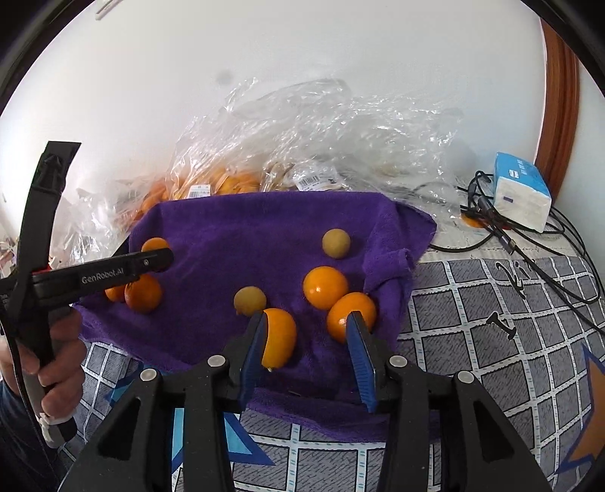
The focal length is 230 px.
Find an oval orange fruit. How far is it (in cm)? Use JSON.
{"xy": [324, 284], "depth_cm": 16.5}
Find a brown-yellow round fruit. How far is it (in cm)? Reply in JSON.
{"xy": [250, 299], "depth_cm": 17.5}
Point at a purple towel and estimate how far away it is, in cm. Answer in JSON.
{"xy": [231, 243], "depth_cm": 25.6}
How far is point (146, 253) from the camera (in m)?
0.17
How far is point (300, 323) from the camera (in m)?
0.17
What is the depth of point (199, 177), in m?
0.33
